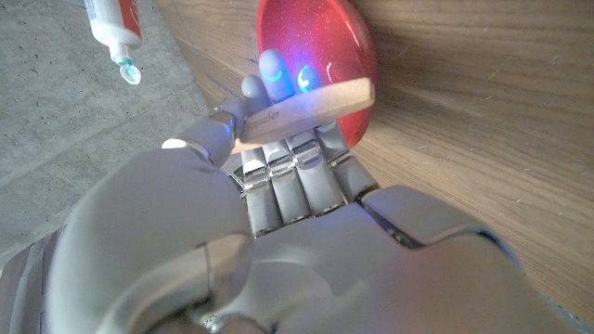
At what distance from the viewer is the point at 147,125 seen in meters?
0.873

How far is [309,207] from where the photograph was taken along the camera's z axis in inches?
4.20

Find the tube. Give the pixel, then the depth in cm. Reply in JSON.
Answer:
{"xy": [116, 32], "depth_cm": 17.6}

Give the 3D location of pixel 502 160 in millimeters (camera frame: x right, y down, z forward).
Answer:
(167, -9, 166)

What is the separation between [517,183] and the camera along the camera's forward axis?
16.6 cm

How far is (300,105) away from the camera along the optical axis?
0.113 meters

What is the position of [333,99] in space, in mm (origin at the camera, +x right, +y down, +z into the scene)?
(22, -36, 113)

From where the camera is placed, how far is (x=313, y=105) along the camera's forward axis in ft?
0.368

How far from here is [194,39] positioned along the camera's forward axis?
609 millimetres

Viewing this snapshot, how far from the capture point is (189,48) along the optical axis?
2.279 ft

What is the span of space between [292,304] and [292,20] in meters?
0.245

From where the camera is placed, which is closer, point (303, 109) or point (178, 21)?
point (303, 109)

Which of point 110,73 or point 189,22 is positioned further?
point 110,73

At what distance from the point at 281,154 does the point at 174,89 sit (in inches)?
37.56

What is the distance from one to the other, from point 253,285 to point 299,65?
0.252 m

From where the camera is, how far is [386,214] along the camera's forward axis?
7.4cm

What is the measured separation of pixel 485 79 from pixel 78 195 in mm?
1216

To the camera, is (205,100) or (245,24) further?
(205,100)
